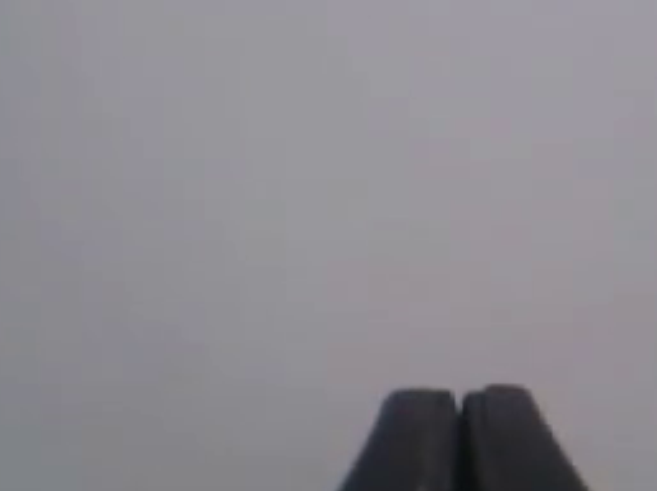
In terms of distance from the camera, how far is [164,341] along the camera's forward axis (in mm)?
522

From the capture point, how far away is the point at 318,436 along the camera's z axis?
0.533m

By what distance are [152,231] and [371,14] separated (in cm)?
12.3

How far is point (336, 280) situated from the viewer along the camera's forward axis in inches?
20.02

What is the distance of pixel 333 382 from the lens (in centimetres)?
52.4

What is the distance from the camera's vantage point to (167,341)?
0.522 metres

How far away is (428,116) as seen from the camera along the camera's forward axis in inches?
19.03

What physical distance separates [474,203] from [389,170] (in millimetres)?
36

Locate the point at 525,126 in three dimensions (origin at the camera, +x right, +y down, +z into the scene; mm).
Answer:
(76, -46, 483)

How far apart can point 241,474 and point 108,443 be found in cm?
5.6

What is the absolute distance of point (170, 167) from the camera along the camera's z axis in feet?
1.628

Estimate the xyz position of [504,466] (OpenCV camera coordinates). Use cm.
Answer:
(1.4, 1.7, 10.0)

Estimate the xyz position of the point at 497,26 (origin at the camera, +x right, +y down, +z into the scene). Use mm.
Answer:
(64, -83, 470)

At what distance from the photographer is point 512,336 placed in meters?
0.513

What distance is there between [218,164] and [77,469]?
0.475 feet

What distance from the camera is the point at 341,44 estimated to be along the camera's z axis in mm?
475
